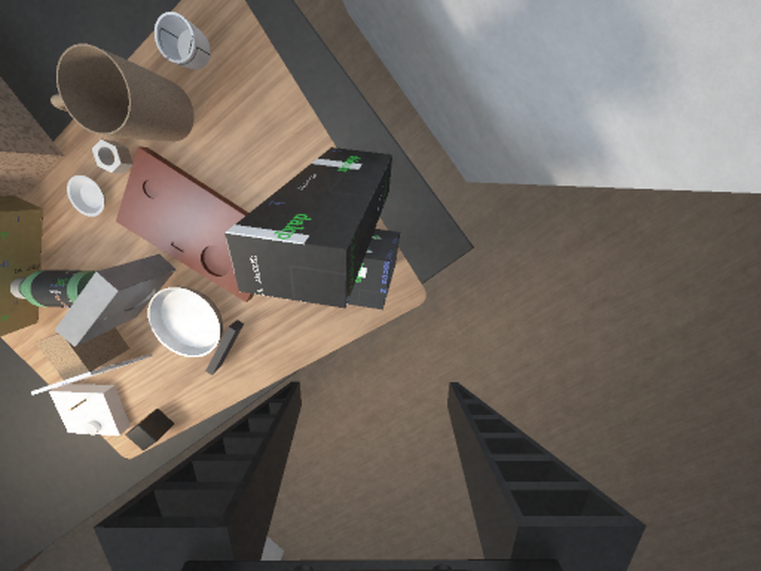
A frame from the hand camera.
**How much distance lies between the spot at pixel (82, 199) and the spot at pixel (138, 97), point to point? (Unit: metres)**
Approximately 0.22 metres.

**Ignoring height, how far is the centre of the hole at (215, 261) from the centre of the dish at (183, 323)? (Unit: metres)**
Approximately 0.11 metres.

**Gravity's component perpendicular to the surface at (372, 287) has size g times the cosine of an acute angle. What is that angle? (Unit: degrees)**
Approximately 0 degrees.

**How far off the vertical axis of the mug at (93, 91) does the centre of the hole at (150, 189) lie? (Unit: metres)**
Approximately 0.09 metres.

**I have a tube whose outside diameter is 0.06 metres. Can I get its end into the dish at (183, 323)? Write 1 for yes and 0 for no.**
1

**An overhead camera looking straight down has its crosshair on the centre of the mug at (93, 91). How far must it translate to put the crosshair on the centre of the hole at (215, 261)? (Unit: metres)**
Approximately 0.18 metres.

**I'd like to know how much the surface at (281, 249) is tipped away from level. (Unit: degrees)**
Approximately 16 degrees.

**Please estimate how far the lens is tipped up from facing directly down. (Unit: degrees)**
Approximately 20 degrees.

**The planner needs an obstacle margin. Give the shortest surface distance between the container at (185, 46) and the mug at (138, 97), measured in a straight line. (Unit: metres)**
Approximately 0.02 metres.

